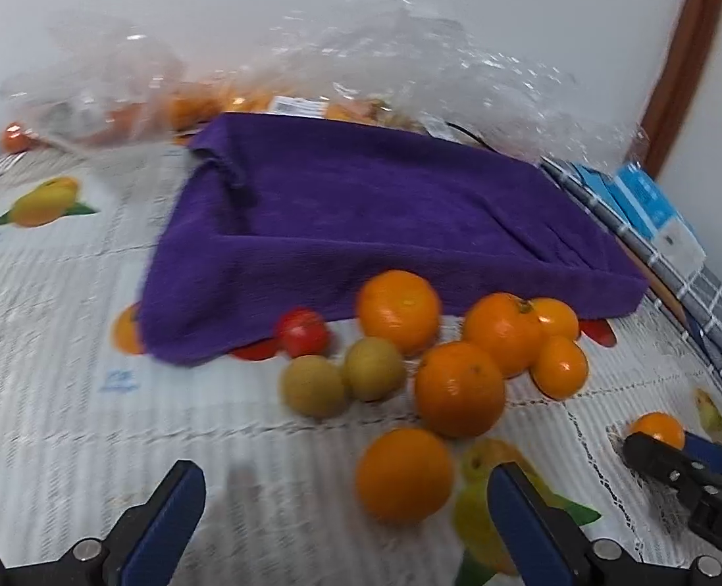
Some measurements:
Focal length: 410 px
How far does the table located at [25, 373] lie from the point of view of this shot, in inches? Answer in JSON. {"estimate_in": 5.3}
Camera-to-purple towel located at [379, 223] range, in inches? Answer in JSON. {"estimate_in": 10.9}
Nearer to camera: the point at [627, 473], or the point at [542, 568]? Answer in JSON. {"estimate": "point at [542, 568]"}
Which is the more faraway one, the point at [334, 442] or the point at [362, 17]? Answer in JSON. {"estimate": "point at [362, 17]"}
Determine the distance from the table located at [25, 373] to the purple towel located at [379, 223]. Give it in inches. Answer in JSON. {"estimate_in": 9.1}
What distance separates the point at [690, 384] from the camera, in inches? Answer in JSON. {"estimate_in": 9.9}
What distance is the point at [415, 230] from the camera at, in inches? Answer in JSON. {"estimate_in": 11.2}
